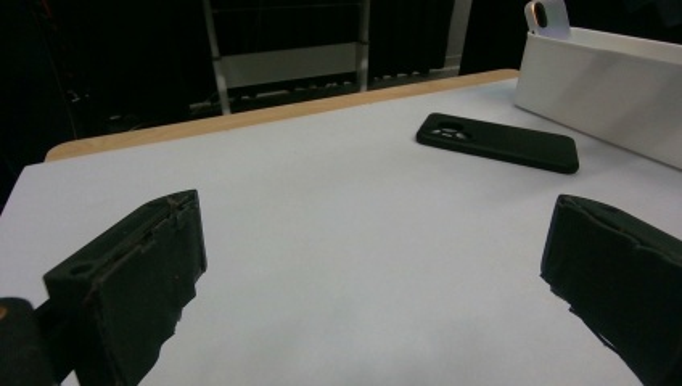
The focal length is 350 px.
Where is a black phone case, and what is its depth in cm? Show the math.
Location: (521, 147)
Edge pixels: (422, 126), (576, 157)
Span in pixels = √((576 - 422)² + (157 - 126)²) = 157 px
True span ≈ 16.0 cm
Depth = focal length · true span / span in pixels = 350 · 16.0 / 157 = 35.7 cm
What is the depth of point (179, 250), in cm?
7.6
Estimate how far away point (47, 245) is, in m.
0.254
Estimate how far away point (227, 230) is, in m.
0.270
